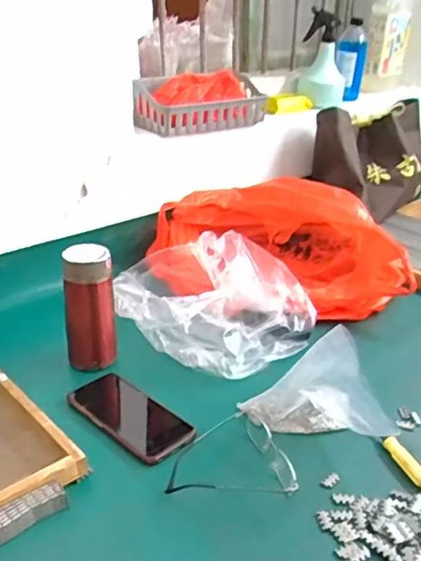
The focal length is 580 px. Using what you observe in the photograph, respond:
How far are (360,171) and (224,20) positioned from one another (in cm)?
42.5

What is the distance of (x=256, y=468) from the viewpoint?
62.0cm

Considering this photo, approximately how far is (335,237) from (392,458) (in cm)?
55.9

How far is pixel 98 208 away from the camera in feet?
3.214

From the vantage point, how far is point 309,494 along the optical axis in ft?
1.909

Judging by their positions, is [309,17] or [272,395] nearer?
[272,395]

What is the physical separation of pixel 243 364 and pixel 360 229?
35.0 cm

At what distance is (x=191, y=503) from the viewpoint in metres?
0.563

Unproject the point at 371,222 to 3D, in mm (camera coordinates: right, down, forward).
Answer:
(263, -94, 959)

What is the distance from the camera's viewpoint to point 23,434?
0.644 meters

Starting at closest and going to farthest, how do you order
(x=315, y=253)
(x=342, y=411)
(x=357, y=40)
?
(x=342, y=411) → (x=315, y=253) → (x=357, y=40)

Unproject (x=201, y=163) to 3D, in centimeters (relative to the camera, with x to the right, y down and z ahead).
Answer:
(-1.6, -21.6, 108.9)

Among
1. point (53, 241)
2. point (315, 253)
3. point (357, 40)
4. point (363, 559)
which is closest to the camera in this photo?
point (363, 559)

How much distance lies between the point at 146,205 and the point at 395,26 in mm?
778

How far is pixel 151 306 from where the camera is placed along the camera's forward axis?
76.9cm

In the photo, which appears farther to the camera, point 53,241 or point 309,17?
point 309,17

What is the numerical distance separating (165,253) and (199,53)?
1.599 ft

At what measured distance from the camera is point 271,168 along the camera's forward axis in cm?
123.3

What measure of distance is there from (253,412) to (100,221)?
46.1cm

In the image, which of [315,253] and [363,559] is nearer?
[363,559]

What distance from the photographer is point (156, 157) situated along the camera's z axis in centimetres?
102.3

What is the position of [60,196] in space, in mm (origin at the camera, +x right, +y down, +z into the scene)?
(-246, -137, 966)

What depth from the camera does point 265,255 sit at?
3.067ft
